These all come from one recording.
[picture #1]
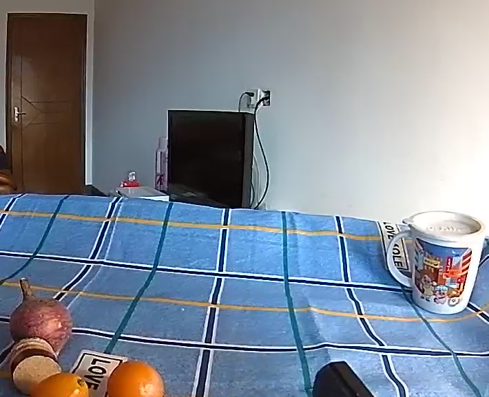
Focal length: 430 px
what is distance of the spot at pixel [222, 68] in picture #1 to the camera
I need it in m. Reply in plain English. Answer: It's about 2.21 metres away.
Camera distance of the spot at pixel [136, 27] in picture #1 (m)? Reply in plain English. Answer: It's roughly 3.22 metres from the lens.
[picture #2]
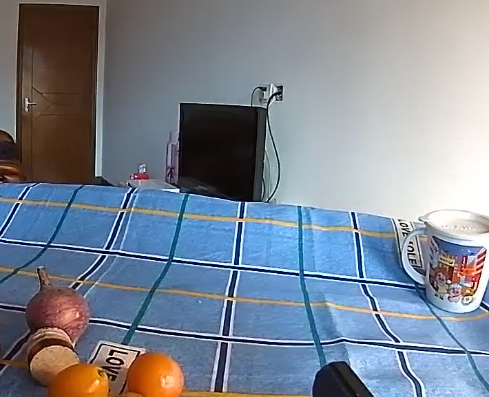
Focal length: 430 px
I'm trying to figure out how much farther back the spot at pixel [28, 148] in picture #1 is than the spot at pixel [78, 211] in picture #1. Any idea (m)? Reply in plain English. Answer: Something like 3.57 metres.
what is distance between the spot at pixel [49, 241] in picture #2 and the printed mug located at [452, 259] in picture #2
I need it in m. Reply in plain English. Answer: 0.49 metres or so.
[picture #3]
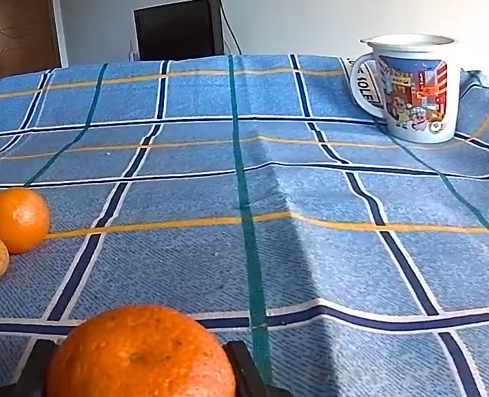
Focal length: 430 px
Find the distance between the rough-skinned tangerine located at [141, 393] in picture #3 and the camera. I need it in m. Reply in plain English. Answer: It's 0.08 metres away.
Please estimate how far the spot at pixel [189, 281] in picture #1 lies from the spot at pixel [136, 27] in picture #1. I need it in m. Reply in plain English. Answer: The distance is about 3.23 metres.
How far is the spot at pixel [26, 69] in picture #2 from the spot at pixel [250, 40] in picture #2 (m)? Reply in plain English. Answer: Looks like 3.01 metres.
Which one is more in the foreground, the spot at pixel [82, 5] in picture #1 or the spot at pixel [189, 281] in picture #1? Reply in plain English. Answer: The spot at pixel [189, 281] in picture #1 is closest.
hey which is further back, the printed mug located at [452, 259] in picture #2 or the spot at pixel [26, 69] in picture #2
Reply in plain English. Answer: That would be the spot at pixel [26, 69] in picture #2.
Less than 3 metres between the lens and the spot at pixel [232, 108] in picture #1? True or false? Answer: true
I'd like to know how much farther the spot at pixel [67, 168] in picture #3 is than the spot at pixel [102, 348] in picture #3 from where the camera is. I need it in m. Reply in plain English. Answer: Around 0.23 metres, I think.
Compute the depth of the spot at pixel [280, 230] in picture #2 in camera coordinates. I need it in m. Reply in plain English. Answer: Depth: 0.55 metres.
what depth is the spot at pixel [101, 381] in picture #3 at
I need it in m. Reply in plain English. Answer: Close to 0.08 metres.
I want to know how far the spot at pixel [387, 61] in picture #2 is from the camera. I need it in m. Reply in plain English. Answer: Approximately 1.39 metres.
